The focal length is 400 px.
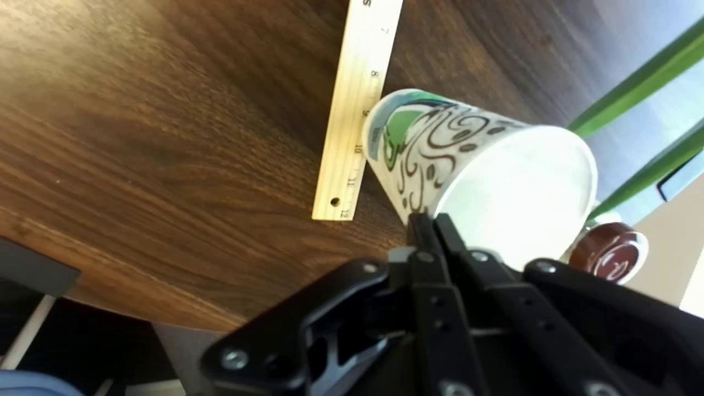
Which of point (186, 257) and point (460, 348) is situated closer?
point (460, 348)

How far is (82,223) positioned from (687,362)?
29.6 cm

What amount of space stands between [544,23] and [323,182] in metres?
0.184

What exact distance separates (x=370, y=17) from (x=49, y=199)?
22.0 centimetres

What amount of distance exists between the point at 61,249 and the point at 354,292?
0.240m

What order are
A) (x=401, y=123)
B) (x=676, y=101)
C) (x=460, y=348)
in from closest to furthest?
(x=460, y=348) → (x=401, y=123) → (x=676, y=101)

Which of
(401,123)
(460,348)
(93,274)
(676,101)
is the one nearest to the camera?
(460,348)

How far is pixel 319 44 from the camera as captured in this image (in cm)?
23.9

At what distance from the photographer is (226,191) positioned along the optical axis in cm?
26.9

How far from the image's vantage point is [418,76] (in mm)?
265

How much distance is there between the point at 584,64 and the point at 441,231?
22.5cm

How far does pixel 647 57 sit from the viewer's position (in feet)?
1.007

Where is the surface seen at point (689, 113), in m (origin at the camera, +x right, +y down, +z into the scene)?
(0.288, -0.075, 0.347)

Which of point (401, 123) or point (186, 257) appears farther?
point (186, 257)

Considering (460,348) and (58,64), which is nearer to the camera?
(460,348)

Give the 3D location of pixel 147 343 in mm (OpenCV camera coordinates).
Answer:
(-701, 488, 1368)

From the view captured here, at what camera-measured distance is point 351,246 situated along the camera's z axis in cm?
31.8

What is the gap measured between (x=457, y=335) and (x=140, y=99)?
0.720ft

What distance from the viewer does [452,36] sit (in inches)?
10.18

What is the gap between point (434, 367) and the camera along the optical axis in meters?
0.074

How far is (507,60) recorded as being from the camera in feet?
0.909

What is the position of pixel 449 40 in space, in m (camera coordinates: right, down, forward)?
(0.061, -0.102, 0.259)

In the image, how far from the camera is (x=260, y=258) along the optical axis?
11.87 inches
